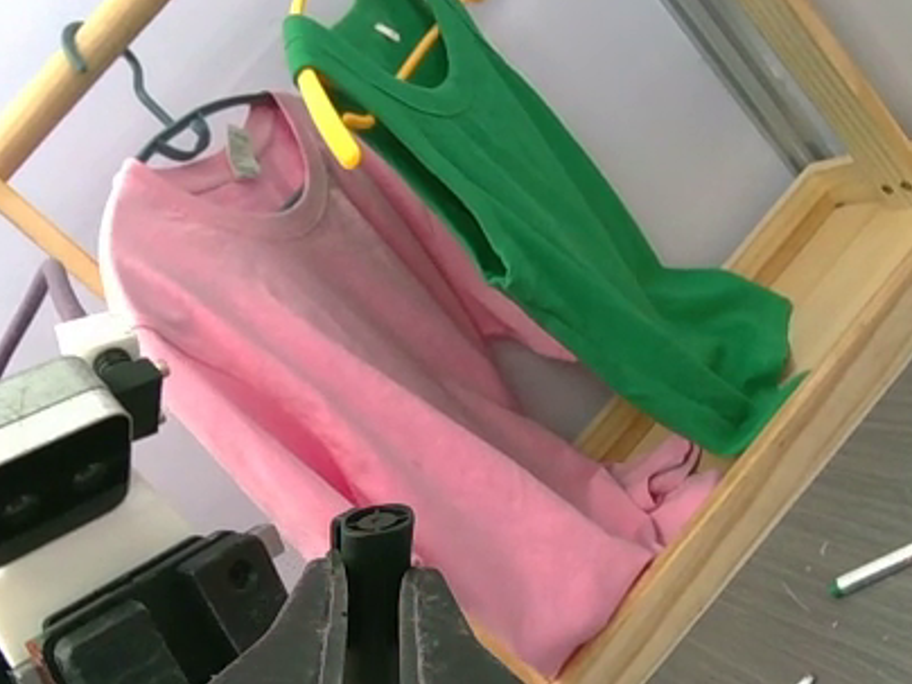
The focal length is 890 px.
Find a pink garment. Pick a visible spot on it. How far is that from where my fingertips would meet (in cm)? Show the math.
Where the fingertips would meet: at (376, 584), depth ≈ 14.9 cm
Pink garment: at (319, 319), depth ≈ 58.0 cm
Ahead = object depth − fingertip depth = 58.0 − 14.9 = 43.1 cm
Right of the fingertips ≈ -4.4 cm
Down from the fingertips ≈ -12.1 cm
Straight-line distance = √(ahead² + right² + down²) = √(43.1² + (-4.4)² + (-12.1)²) = 45.0 cm
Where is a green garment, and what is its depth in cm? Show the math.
Location: (515, 206)
Edge pixels: (348, 14), (770, 416)
Span in pixels = √((770 − 348)² + (416 − 14)²) = 583 px
True span ≈ 41.6 cm
Depth = focal length × true span / span in pixels = 890 × 41.6 / 583 = 63.5 cm
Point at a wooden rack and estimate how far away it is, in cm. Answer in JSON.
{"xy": [881, 235], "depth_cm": 76.9}
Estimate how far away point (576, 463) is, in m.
0.771
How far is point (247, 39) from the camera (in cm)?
72.2
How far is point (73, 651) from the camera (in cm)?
20.4
